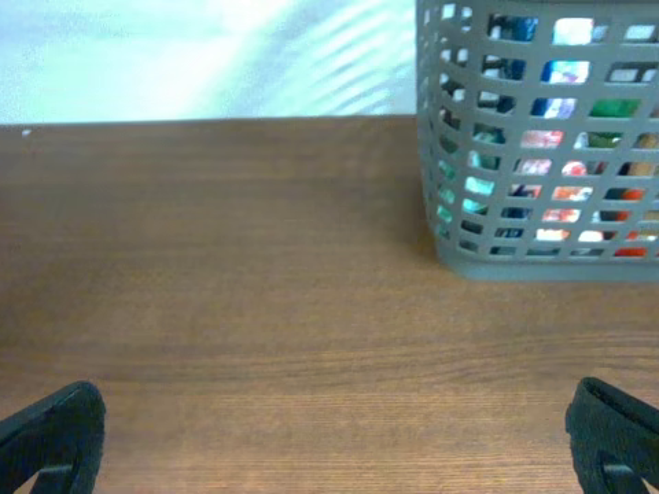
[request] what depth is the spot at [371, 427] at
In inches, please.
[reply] 12.7 inches.
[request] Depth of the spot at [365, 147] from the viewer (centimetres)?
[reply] 58.5 centimetres.
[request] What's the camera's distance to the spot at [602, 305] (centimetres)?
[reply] 38.6 centimetres.
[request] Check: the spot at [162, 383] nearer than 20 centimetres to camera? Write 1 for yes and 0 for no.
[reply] 0
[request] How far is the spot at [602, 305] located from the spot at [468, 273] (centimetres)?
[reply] 12.0 centimetres.
